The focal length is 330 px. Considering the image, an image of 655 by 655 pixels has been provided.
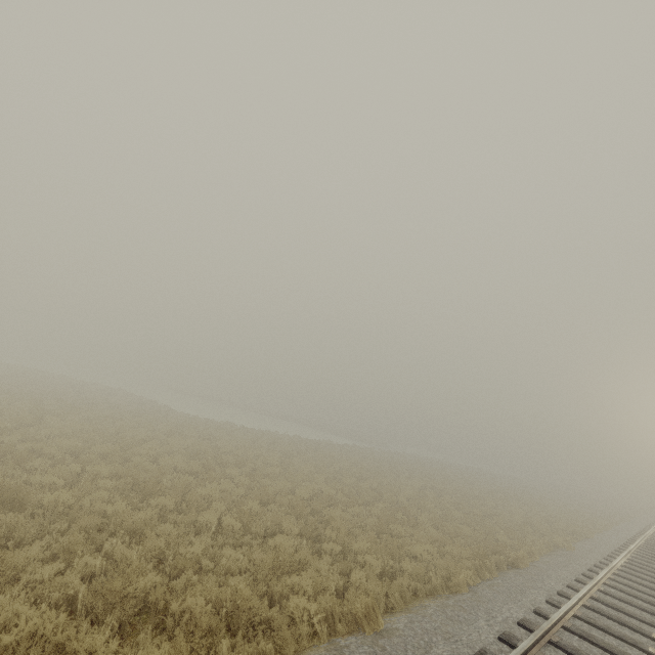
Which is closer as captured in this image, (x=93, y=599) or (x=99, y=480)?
(x=93, y=599)

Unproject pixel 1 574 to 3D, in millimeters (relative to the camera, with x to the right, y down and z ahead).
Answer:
(-5097, 3865, 5121)

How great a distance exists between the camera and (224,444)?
64.6ft

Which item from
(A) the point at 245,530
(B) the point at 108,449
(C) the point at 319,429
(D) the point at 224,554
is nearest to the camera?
(D) the point at 224,554

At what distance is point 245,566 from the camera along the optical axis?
7219 millimetres

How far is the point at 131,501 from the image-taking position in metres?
8.81

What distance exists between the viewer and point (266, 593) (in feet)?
22.5

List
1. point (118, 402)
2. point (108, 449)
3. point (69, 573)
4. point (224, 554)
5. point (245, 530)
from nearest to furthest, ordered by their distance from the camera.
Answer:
point (69, 573) → point (224, 554) → point (245, 530) → point (108, 449) → point (118, 402)

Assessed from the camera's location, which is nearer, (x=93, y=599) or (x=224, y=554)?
(x=93, y=599)

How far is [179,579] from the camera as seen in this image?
6035 millimetres

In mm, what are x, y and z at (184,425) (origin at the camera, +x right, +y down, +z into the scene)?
(-10319, 7065, 23672)

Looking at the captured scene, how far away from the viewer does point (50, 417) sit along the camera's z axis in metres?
15.9

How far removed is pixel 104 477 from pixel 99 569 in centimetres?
515

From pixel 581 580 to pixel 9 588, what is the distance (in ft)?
46.9

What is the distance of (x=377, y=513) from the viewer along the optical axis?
44.9ft

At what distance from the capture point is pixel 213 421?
31.8 m

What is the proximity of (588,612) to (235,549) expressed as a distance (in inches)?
357

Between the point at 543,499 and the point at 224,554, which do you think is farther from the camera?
the point at 543,499

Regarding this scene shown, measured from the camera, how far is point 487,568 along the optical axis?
10070mm

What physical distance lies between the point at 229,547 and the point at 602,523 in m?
26.7
